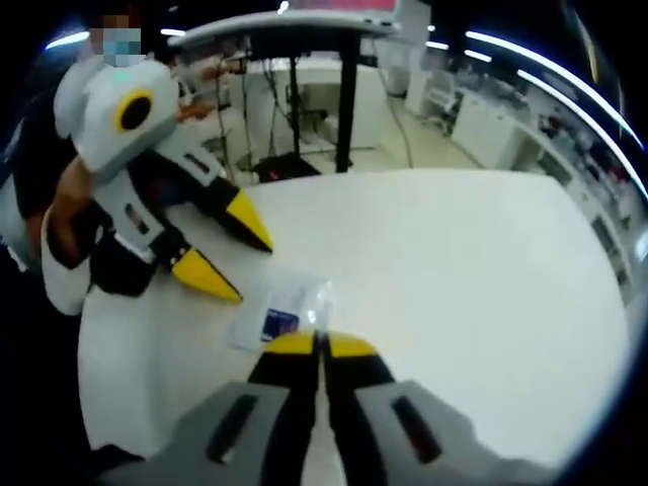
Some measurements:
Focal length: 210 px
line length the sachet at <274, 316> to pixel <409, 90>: 371.0 cm
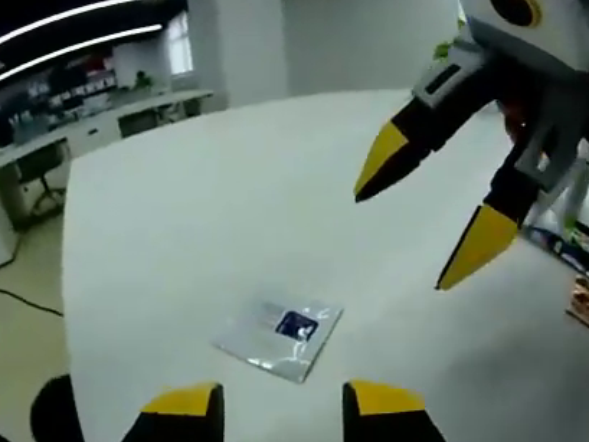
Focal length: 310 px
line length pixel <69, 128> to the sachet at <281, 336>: 232.8 cm
